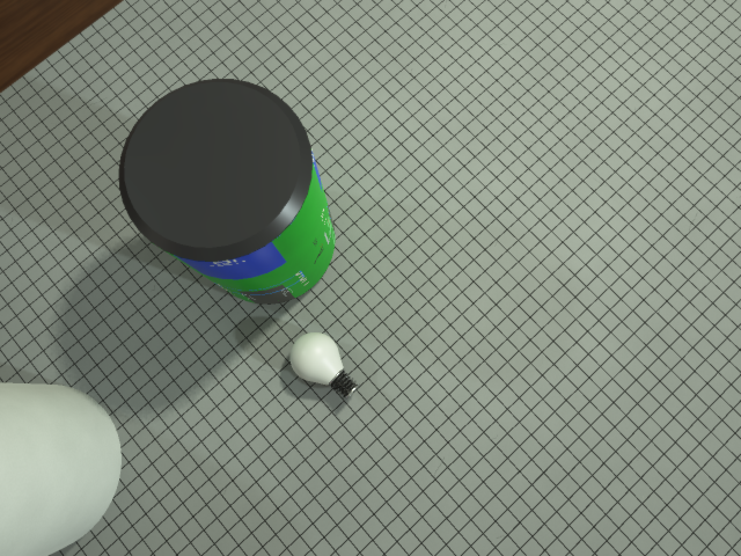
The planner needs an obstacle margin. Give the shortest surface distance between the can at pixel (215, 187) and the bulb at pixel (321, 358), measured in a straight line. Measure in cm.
2.2 centimeters
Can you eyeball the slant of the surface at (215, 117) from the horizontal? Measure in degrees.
0 deg
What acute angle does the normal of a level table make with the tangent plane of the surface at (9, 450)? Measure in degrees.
0 deg
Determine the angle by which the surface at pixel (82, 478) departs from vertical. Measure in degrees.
0 deg
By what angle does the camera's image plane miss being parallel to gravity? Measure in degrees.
78 deg
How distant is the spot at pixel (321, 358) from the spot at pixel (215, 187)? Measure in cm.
10.8 centimeters
